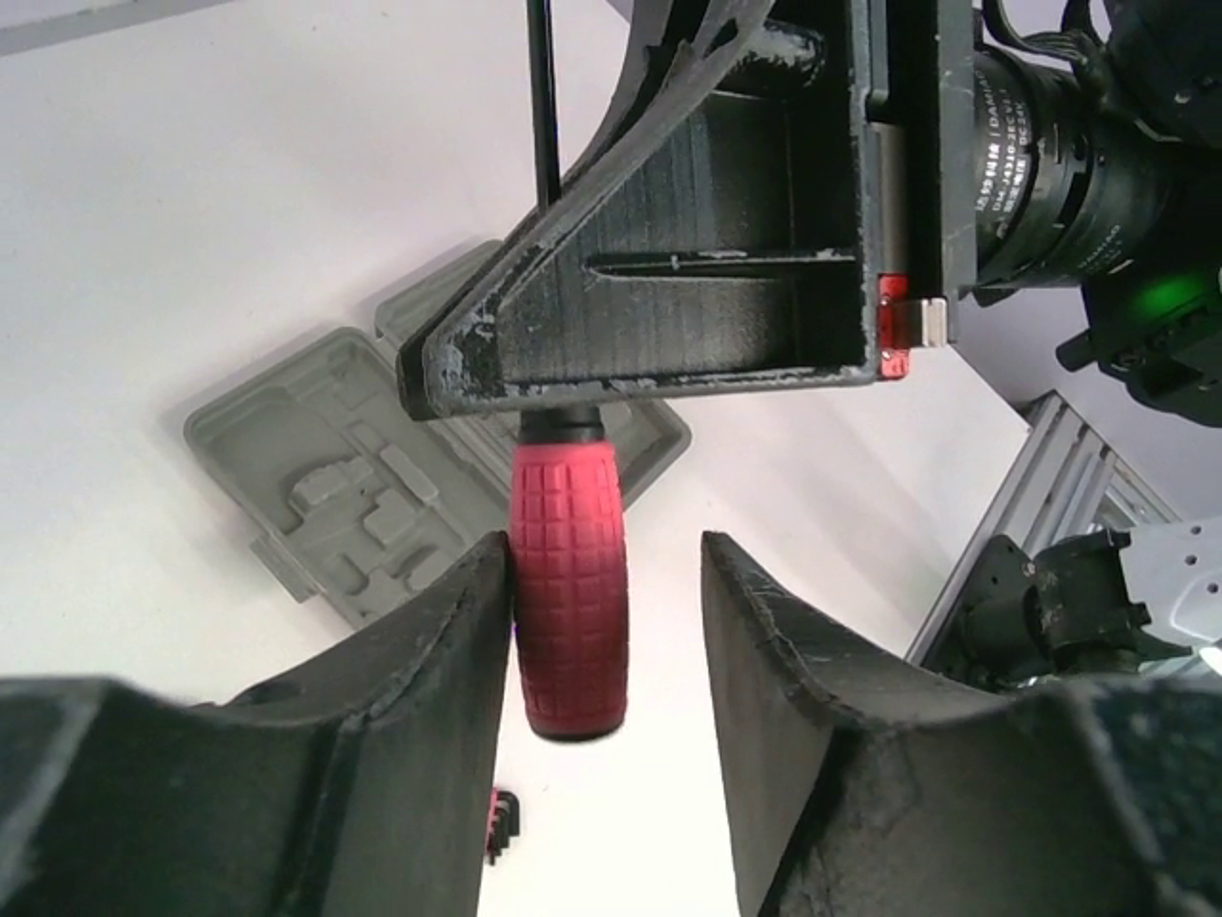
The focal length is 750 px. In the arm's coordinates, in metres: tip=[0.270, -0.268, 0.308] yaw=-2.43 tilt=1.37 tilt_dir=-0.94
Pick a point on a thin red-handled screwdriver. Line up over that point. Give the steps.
Thin red-handled screwdriver: at (566, 505)
Going straight down, the gripper lands at: (605, 552)
Offset right in the image ≈ -0.014 m
Offset up in the image ≈ 0.000 m
Image right, in the arm's axes = (cos(yaw), sin(yaw)) = (cos(-2.43), sin(-2.43)) = (-0.757, -0.653)
Image up, in the arm's axes = (-sin(yaw), cos(yaw)) = (0.653, -0.757)
Move = offset right × image right + offset up × image up = -0.014 × (-0.757, -0.653) + 0.000 × (0.653, -0.757) = (0.011, 0.009) m
Target = tip + move = (0.270, -0.268) + (0.011, 0.009) = (0.281, -0.259) m
Length of the move = √(0.011² + 0.009²) = 0.014 m
Already lined up (within 0.02 m)? 0.014 < 0.02, so yes
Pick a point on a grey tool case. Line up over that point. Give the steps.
Grey tool case: at (367, 497)
Going straight down, the gripper lands at: (605, 552)
Offset right in the image ≈ -0.040 m
Offset up in the image ≈ 0.125 m
Image right, in the arm's axes = (cos(yaw), sin(yaw)) = (cos(-2.43), sin(-2.43)) = (-0.757, -0.653)
Image up, in the arm's axes = (-sin(yaw), cos(yaw)) = (0.653, -0.757)
Move = offset right × image right + offset up × image up = -0.040 × (-0.757, -0.653) + 0.125 × (0.653, -0.757) = (0.112, -0.069) m
Target = tip + move = (0.270, -0.268) + (0.112, -0.069) = (0.382, -0.337) m
Length of the move = √(0.112² + (-0.069)²) = 0.132 m
Already lined up (within 0.02 m)? 0.132 ≥ 0.02, so no
